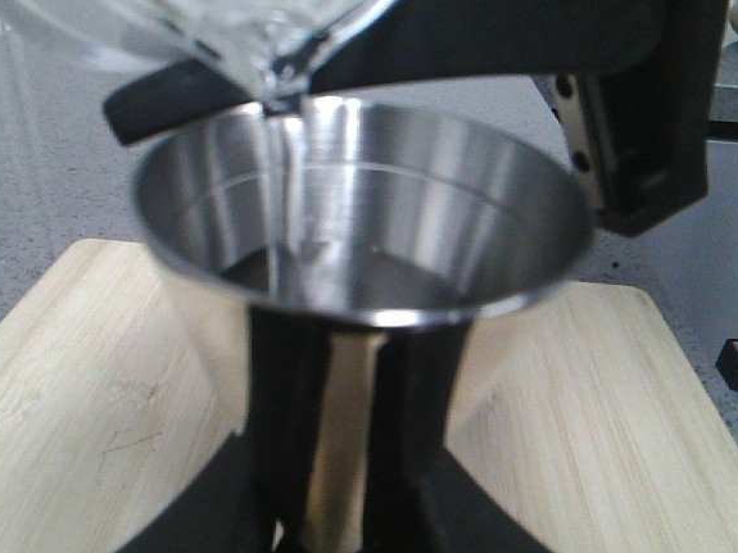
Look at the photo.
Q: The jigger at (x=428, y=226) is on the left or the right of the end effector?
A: Easy: right.
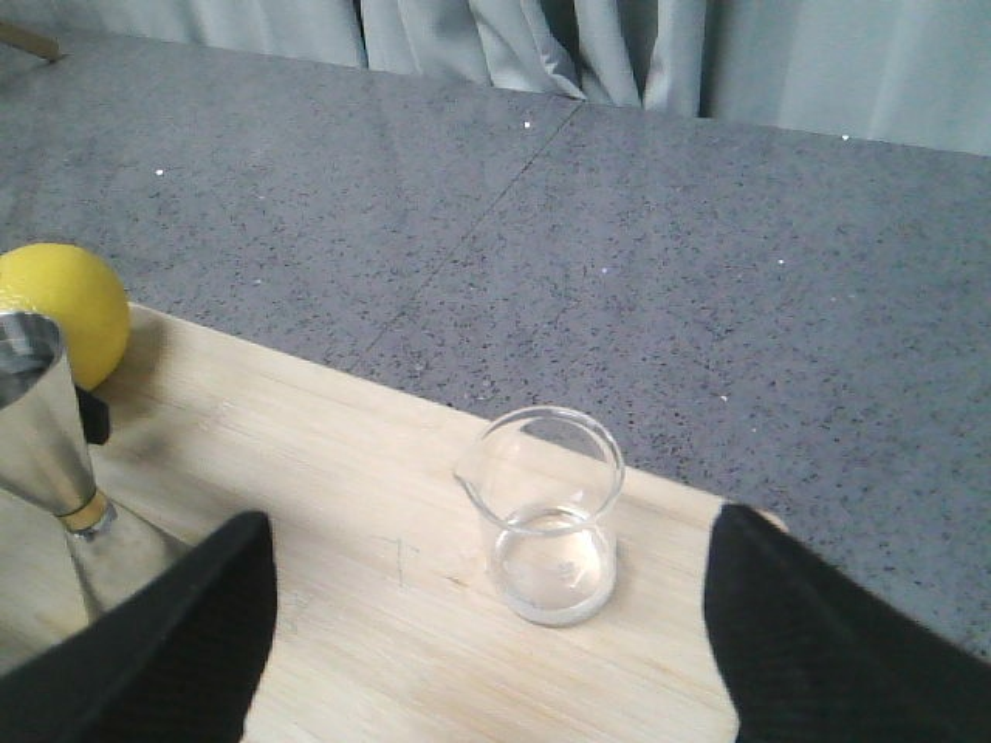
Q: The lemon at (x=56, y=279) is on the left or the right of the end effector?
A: Easy: left.
